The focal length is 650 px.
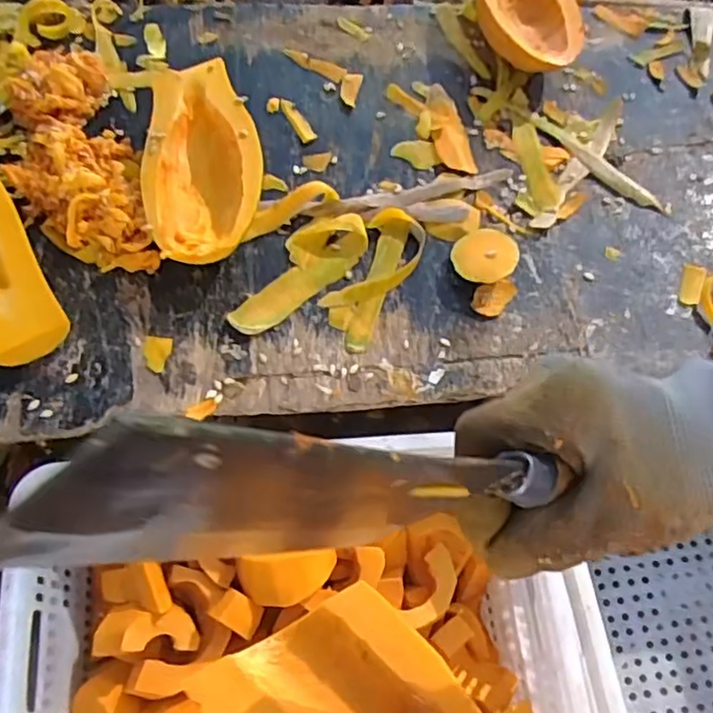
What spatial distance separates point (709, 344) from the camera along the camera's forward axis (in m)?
0.739

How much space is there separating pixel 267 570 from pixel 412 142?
0.556 metres

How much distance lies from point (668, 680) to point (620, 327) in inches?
19.07

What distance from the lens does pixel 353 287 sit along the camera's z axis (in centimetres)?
71.9

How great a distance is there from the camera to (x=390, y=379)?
27.11 inches

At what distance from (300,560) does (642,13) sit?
3.263 ft

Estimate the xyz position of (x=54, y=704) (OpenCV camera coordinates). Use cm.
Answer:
(-30.3, 34.8, 62.2)

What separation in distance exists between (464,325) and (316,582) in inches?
12.77

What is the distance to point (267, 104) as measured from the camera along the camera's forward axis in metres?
0.853

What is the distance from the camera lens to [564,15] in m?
0.941

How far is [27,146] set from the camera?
756 millimetres

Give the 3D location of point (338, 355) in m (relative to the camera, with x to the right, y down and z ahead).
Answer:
(-0.020, 0.000, 0.696)

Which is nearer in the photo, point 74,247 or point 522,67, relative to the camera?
point 74,247

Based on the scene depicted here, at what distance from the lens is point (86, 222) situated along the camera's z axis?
718 mm

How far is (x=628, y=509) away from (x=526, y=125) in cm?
75.5

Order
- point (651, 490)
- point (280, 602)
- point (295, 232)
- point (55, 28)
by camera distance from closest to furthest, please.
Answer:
point (651, 490), point (280, 602), point (295, 232), point (55, 28)

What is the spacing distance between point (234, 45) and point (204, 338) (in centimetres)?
47.0

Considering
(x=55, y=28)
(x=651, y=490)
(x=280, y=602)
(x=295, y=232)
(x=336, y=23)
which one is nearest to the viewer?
(x=651, y=490)

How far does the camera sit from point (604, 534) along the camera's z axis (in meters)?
0.237

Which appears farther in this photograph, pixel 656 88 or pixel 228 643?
pixel 656 88

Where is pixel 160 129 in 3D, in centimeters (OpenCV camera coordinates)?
(-23.1, -26.5, 77.1)

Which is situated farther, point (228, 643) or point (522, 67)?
point (522, 67)

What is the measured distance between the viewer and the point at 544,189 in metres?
0.829
